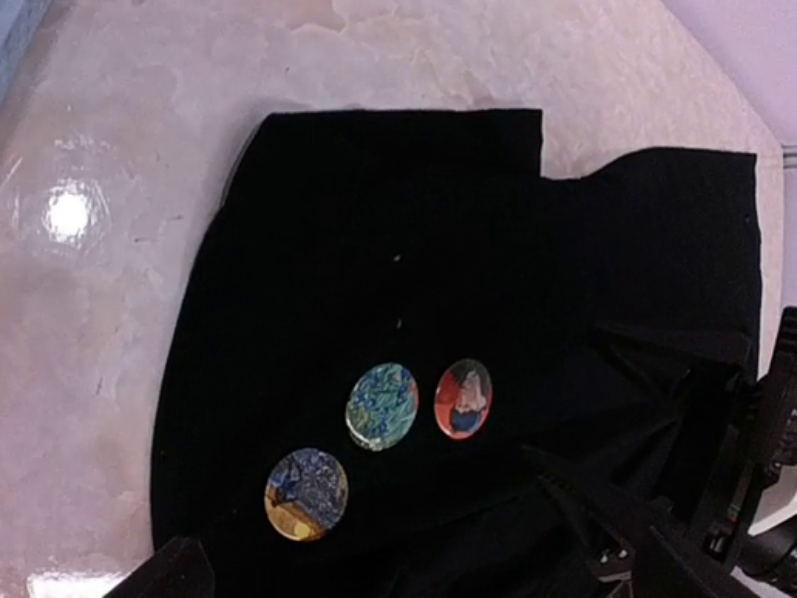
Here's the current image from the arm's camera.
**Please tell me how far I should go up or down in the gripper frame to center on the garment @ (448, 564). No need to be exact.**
Shift 6 in down.

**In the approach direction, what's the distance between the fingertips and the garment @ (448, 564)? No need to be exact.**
Something like 4 in.

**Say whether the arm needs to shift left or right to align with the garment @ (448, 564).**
I'd say right.

